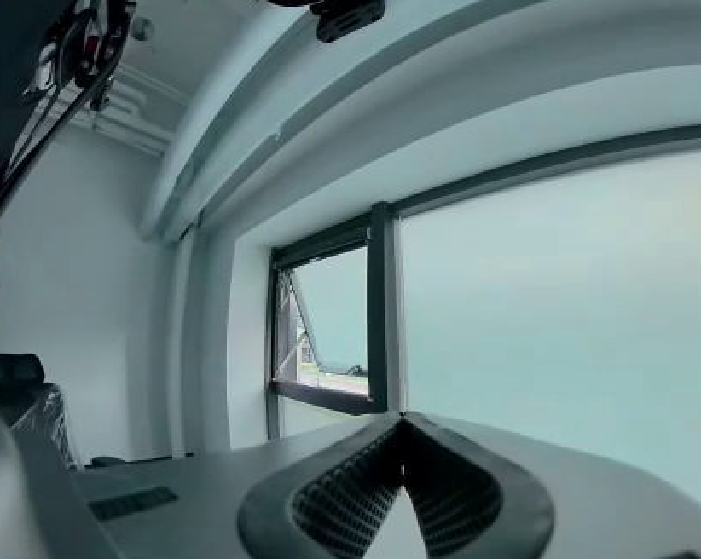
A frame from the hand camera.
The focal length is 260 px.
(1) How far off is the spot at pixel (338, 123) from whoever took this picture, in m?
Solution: About 0.936 m.
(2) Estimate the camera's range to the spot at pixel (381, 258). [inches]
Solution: About 41.4 in.
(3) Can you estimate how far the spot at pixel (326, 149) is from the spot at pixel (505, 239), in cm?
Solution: About 78.7 cm.
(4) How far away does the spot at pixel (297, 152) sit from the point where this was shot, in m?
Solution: About 1.114 m.
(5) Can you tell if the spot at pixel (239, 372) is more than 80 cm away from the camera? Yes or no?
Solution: Yes.
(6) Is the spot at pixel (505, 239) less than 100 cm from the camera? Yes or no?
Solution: Yes.
